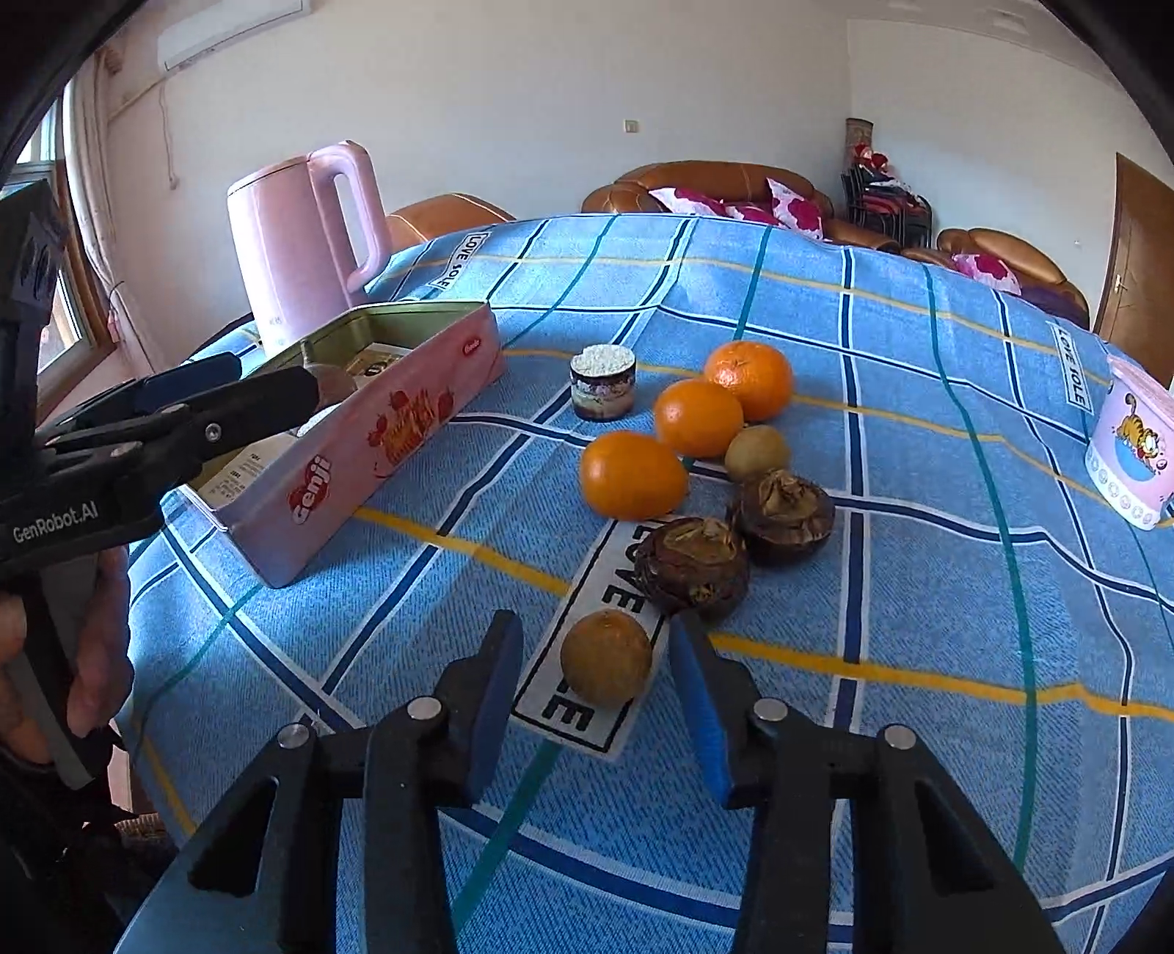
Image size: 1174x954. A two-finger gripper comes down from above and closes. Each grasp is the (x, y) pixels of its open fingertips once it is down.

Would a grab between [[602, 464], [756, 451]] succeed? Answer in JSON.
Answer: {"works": false, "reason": "finger_hits_object"}

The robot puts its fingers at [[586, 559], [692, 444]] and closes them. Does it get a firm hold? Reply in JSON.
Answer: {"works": false, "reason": "blocked"}

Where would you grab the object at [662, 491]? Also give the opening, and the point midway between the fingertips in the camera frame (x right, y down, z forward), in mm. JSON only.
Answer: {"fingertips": [[573, 509], [690, 469]], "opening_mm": 50, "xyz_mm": [16, -7, 173]}

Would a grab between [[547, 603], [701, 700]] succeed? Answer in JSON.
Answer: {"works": true}

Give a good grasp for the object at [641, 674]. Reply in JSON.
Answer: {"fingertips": [[555, 600], [673, 735]]}

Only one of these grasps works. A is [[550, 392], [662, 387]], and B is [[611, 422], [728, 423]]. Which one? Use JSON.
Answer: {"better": "A", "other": "misses"}

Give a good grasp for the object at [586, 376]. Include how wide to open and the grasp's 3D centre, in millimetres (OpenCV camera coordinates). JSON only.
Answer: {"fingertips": [[553, 395], [656, 386]], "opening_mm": 54, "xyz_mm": [6, -59, 227]}

